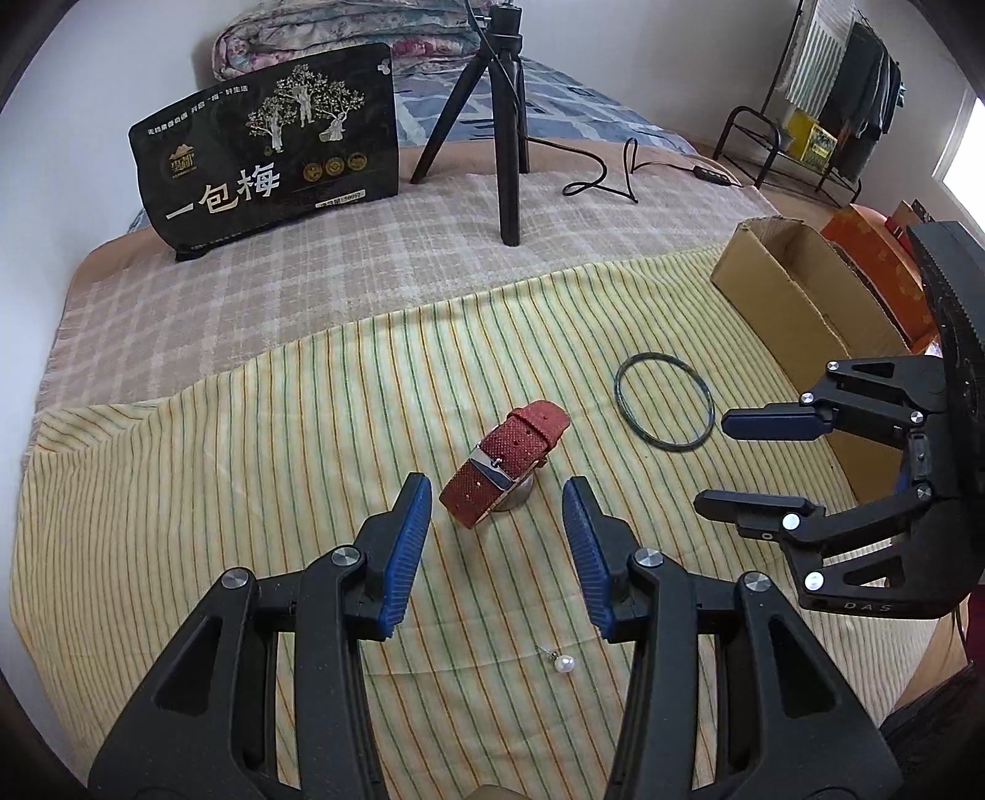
[request] Give me the longest visible dimension of the red-strapped watch.
[reply] 0.06 m
[request] Please report the distance between the lens and the yellow striped cloth.
[reply] 0.16 m
[request] need width of the red-strapped watch
[reply] 0.02 m
[request] Can you tell me which is farther away, the black snack bag or the red-strapped watch?
[reply] the black snack bag
